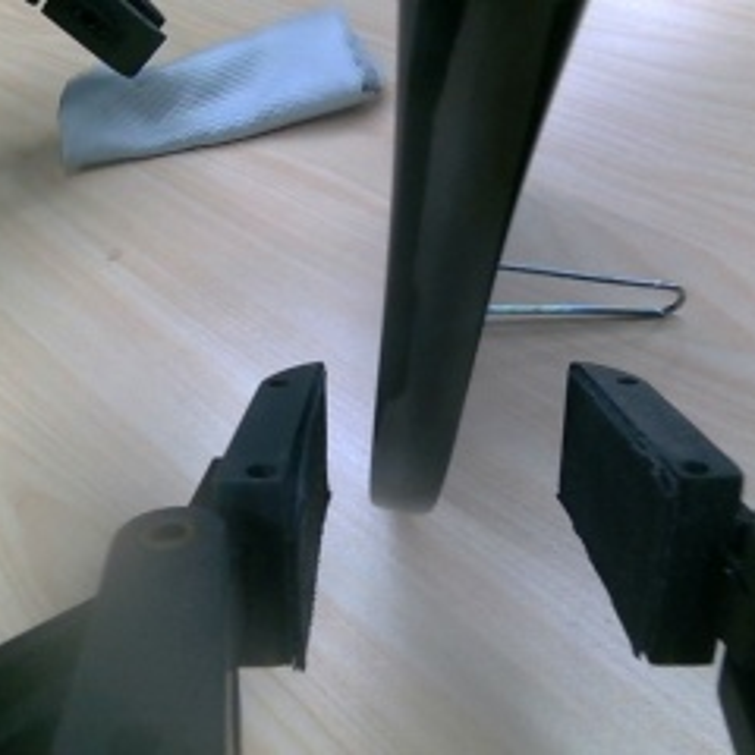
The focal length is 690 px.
Measured along its longest side, the cloth is about 13.3cm.
Looking through the camera, the cloth is about 28.7cm away.
Seen from the camera, the metal paper clip lies at a depth of 21.7cm.
